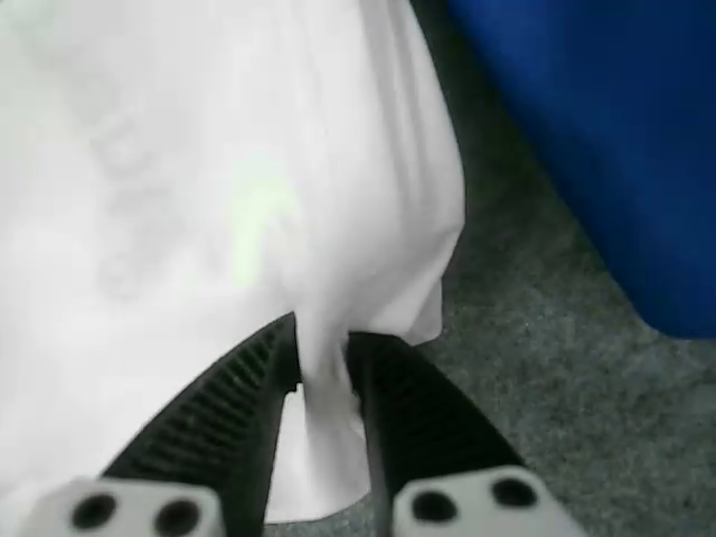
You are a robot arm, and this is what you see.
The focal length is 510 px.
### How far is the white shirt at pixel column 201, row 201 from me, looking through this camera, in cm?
Maybe 13.5 cm.

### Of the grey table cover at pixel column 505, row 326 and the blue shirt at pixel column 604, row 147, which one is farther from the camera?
the grey table cover

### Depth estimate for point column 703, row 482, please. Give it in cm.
13.2 cm.

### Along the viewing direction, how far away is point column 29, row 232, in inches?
Estimated at 5.7 in.

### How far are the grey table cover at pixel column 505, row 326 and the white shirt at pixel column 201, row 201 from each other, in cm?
Roughly 8.6 cm.

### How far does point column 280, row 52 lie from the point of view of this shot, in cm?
About 12.2 cm from the camera.

